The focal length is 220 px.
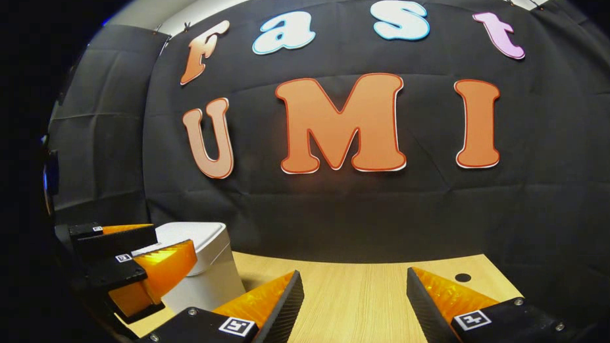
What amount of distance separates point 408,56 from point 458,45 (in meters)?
0.196

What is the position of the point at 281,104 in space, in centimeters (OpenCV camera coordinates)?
(-7.8, -23.0, 60.9)

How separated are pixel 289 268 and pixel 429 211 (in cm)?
50.5

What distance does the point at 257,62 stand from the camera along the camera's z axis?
623 mm

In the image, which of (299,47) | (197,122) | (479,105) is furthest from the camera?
(197,122)

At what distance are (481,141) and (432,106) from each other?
0.615ft

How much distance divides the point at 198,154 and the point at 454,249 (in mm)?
975

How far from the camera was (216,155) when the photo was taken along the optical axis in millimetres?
706

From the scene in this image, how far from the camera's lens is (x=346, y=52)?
1.719 feet

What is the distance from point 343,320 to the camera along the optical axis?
36.8cm

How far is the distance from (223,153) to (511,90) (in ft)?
3.260

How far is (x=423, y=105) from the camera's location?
0.478 meters

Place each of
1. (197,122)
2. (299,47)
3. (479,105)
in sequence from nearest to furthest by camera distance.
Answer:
(479,105), (299,47), (197,122)

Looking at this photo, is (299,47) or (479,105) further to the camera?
(299,47)

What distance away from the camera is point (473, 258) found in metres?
0.496

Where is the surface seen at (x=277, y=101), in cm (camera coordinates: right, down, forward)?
(-9.2, -24.4, 61.2)

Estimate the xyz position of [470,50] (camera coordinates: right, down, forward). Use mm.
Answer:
(478, -451, 395)

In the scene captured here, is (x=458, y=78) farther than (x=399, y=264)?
No

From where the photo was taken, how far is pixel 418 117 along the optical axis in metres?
0.488

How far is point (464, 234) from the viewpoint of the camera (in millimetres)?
492

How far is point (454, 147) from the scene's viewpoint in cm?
46.7

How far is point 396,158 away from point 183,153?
0.758 meters

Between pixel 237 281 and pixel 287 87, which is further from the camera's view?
pixel 287 87
